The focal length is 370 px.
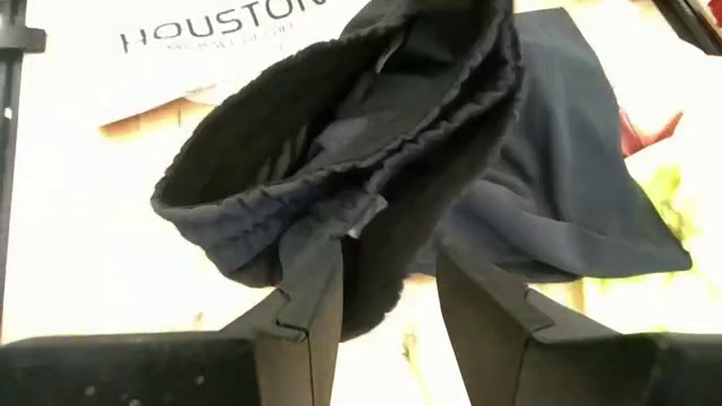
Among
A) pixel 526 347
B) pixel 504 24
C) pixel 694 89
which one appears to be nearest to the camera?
pixel 526 347

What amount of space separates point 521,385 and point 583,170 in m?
0.302

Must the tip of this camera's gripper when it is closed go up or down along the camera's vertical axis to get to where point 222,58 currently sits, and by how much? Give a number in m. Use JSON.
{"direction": "up", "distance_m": 0.155}

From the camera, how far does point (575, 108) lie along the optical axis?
1.046ft

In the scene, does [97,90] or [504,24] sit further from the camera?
[97,90]

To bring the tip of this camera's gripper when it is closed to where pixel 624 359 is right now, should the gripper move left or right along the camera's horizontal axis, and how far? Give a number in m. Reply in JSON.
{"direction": "right", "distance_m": 0.021}

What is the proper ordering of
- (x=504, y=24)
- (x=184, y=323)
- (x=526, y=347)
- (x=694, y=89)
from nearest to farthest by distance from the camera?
(x=526, y=347) → (x=504, y=24) → (x=184, y=323) → (x=694, y=89)

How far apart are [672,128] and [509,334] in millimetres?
402

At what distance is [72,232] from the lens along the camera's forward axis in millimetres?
284

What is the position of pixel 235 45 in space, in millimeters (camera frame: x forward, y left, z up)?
(349, 117, 151)

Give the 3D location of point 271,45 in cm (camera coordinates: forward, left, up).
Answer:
(35.2, 8.3, 15.2)

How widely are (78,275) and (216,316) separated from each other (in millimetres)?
108

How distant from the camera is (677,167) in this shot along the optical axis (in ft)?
1.010

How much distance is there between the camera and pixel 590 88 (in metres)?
0.322

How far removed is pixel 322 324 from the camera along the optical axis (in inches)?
2.68

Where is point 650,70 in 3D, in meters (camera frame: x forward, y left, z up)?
(0.385, -0.311, 0.141)

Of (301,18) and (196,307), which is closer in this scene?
(196,307)

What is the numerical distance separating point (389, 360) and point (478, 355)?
217 mm

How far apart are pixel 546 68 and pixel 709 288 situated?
0.238 metres

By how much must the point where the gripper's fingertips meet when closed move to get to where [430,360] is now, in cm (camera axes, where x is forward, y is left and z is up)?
(17.2, -4.6, -10.3)

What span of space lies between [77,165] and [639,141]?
0.508 m

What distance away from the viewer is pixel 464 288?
8.5 cm

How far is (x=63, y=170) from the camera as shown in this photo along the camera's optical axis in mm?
301

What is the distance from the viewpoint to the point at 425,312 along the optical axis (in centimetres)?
29.4

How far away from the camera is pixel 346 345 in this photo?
0.911 ft

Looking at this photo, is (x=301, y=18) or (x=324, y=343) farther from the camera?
(x=301, y=18)

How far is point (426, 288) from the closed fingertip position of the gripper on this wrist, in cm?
20.5
